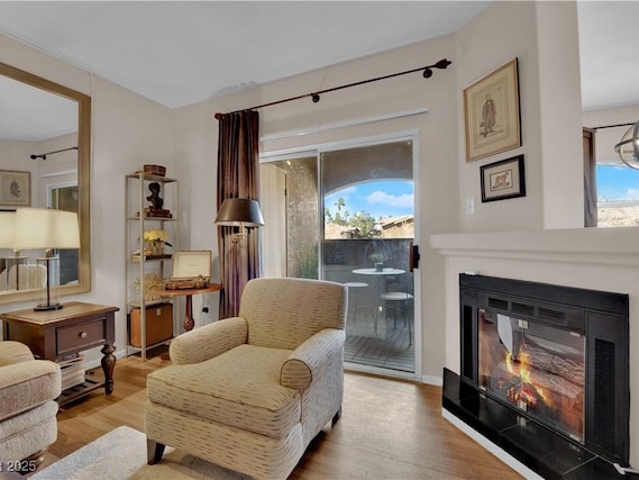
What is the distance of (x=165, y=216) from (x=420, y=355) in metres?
2.80

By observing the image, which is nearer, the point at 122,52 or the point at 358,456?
the point at 358,456

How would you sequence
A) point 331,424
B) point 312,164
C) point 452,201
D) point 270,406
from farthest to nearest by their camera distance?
point 312,164, point 452,201, point 331,424, point 270,406

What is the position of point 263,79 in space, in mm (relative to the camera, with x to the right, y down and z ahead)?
(-535, -1557, 2968)

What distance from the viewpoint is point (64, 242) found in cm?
221

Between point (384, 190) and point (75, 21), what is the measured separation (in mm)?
2565

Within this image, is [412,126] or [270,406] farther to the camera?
[412,126]

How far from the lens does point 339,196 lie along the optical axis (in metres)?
2.79

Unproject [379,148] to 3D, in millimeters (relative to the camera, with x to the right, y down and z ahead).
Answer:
(525, -792, 2621)

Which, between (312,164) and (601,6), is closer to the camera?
(601,6)

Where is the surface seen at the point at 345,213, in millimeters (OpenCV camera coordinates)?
(245, -248, 2777)

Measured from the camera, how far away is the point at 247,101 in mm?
3130

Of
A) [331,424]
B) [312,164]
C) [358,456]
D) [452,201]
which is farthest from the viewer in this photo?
[312,164]

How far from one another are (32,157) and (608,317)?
3.77 meters

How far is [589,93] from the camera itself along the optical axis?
9.56 ft

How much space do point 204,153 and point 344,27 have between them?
1943 mm

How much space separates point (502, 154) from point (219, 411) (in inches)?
84.4

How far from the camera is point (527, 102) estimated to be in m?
1.73

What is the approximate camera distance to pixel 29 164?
2.43 metres

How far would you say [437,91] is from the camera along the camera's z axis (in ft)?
7.58

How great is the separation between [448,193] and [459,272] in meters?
0.64

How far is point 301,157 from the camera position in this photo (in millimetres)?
2989

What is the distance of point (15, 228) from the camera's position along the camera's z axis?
214cm
